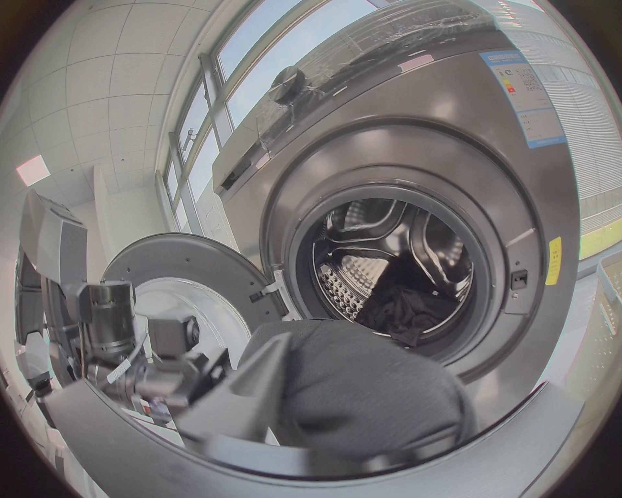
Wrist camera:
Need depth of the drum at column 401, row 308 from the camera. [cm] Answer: 31.5 cm
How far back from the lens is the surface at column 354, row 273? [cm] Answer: 56.6 cm
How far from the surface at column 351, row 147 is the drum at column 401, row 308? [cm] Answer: 31.3 cm
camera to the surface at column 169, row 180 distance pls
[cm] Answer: 265.7 cm
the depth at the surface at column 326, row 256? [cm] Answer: 57.8 cm
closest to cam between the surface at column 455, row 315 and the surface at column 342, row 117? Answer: the surface at column 342, row 117
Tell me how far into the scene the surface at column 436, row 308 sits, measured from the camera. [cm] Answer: 26.8 cm
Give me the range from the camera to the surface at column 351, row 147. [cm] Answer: 17.2 cm
